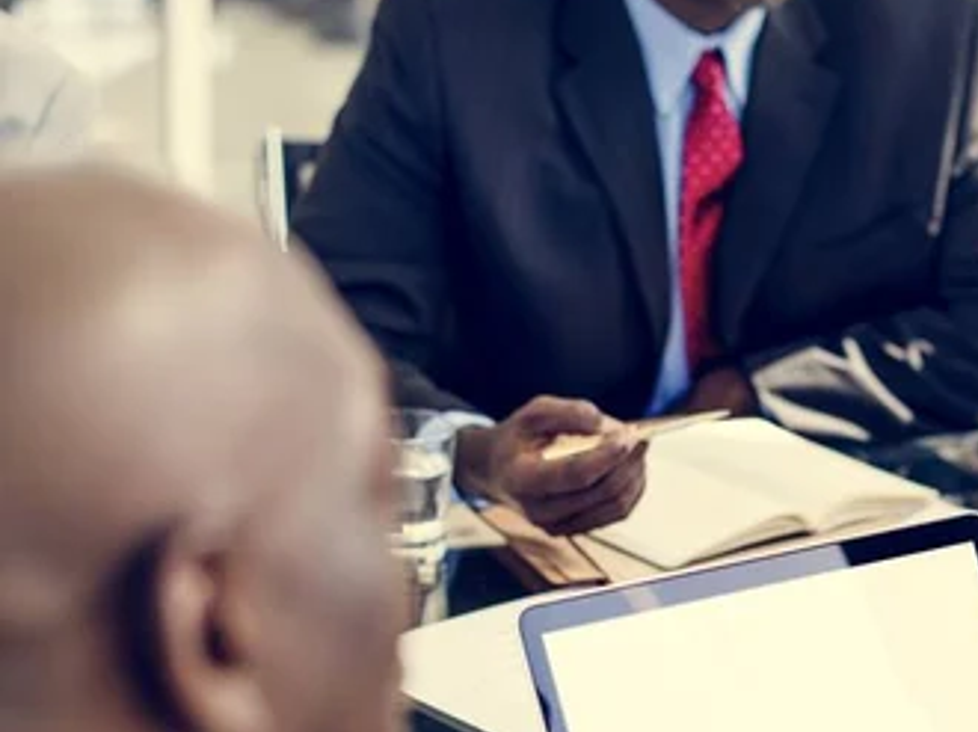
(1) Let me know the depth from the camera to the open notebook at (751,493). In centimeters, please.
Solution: about 244.3 centimeters
